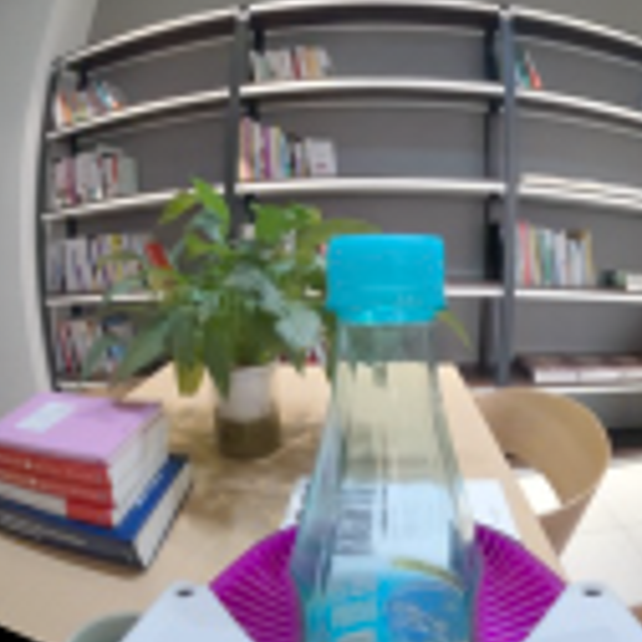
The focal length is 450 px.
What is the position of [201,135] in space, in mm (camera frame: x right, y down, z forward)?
(-599, -893, 1967)

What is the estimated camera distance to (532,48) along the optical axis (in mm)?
1662

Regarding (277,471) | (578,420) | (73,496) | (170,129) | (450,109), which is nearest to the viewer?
(73,496)

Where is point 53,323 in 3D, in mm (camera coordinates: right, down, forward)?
(-1449, -8, 2072)

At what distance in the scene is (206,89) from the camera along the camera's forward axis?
1.904 m

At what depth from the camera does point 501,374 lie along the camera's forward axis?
1.640 m

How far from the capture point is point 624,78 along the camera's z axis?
160.9 cm

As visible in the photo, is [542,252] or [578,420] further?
[542,252]

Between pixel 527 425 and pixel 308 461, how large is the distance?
515 millimetres

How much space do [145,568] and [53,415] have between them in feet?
0.672

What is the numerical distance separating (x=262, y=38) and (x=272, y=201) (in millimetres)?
823

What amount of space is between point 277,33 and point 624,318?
225.3cm

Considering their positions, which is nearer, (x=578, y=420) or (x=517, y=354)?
(x=578, y=420)

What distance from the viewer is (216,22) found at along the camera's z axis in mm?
1653

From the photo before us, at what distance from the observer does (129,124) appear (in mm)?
1902

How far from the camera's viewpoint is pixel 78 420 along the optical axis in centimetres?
43.2

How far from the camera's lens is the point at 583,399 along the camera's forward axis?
1996 mm

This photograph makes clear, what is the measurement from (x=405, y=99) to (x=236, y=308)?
1.660 m

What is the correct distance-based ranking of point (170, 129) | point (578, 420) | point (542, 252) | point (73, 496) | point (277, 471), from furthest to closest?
1. point (170, 129)
2. point (542, 252)
3. point (578, 420)
4. point (277, 471)
5. point (73, 496)

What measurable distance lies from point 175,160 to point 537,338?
196.9cm

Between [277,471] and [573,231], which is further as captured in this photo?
[573,231]

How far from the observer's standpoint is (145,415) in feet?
1.488

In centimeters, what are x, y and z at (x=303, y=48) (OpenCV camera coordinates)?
(-11.8, -118.5, 167.7)
